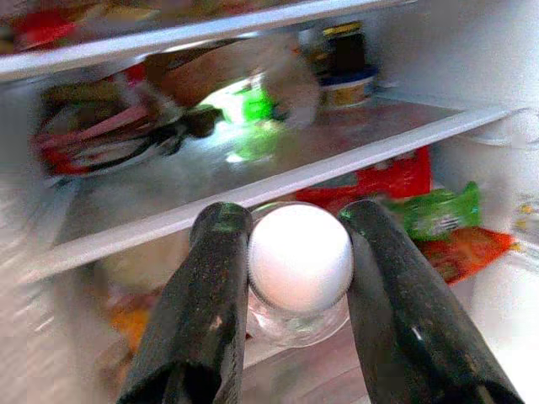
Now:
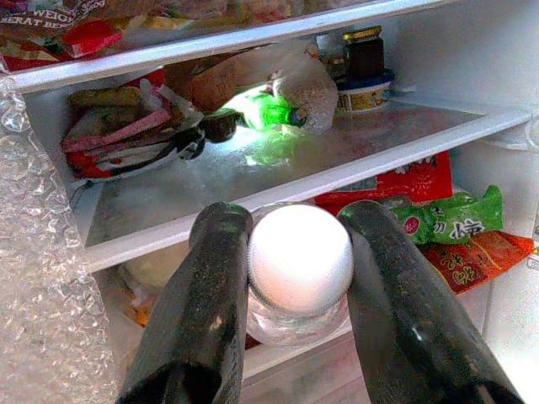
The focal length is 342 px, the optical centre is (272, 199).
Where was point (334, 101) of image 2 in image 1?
[316, 96]
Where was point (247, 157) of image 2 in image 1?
[228, 153]
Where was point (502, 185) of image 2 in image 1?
[481, 181]
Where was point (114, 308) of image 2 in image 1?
[88, 307]
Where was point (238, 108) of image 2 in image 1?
[218, 103]
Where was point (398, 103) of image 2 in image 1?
[381, 99]
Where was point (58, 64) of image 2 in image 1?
[14, 54]
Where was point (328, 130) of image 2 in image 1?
[309, 126]
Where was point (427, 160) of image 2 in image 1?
[407, 156]
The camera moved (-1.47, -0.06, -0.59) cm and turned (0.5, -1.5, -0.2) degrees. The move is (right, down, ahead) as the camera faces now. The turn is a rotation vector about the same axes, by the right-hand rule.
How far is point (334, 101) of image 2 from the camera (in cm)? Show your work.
Same point in image 1: (316, 96)
Lens distortion: small
Corrected for the turn = (316, 96) rotated by (-0.5, 1.5, 0.2) degrees = (325, 99)
Parallax in x = 325 − 334 = -9 px, too small to triangulate
Depth ≈ 54.2 cm
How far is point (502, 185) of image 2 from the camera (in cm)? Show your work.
Same point in image 1: (481, 181)
Lens distortion: small
Corrected for the turn = (481, 181) rotated by (-0.5, 1.5, 0.2) degrees = (493, 184)
Parallax in x = 493 − 502 = -9 px, too small to triangulate
Depth ≈ 46.7 cm
